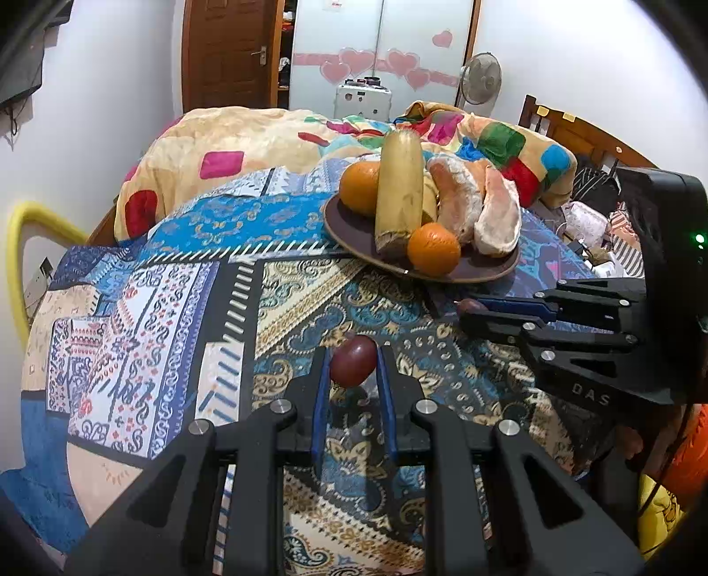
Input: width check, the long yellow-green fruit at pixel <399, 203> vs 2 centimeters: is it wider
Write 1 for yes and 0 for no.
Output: 1
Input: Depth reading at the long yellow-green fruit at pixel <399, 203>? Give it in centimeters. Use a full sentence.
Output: From the viewpoint of this photo, the long yellow-green fruit at pixel <399, 203> is 19.1 centimeters away.
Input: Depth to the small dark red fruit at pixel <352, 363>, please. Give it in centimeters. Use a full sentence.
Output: The depth at the small dark red fruit at pixel <352, 363> is 11.2 centimeters.
